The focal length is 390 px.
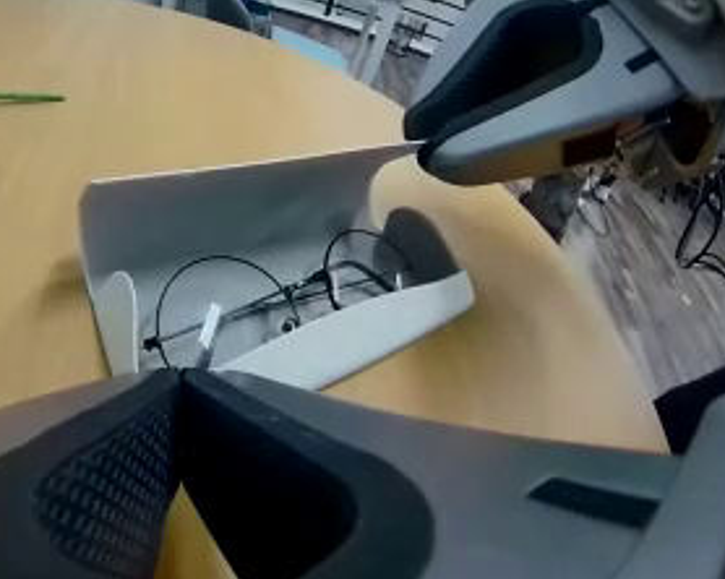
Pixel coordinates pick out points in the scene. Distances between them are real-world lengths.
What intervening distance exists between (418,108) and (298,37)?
1157mm

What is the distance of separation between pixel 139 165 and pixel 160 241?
0.261 feet

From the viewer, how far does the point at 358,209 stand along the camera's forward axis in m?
0.212

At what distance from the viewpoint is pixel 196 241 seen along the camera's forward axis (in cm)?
15.4

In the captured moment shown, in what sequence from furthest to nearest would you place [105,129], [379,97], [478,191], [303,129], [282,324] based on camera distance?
[379,97], [478,191], [303,129], [105,129], [282,324]

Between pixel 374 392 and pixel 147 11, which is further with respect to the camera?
pixel 147 11

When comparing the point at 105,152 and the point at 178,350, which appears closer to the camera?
the point at 178,350

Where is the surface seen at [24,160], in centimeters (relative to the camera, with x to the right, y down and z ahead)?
(-17.5, -6.3, 14.8)

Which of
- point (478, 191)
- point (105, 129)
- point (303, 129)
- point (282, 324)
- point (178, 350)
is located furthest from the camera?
point (478, 191)

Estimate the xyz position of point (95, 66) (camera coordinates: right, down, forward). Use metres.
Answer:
(-0.209, -0.183, 0.236)

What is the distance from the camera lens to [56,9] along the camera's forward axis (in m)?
0.294

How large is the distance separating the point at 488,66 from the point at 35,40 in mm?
381

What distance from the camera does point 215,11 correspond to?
728mm

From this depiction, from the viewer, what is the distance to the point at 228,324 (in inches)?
5.89

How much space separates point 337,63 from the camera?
108.9 cm

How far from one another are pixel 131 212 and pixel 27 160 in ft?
0.331

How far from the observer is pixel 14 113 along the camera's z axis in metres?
0.163

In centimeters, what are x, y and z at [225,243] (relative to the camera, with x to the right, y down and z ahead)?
(-5.8, -1.9, 16.5)

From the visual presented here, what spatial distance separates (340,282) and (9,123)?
0.221 metres

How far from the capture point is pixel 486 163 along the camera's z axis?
0.165 meters

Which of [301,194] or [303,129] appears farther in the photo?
[303,129]

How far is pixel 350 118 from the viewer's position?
341 mm

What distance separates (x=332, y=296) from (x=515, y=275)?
14.6cm
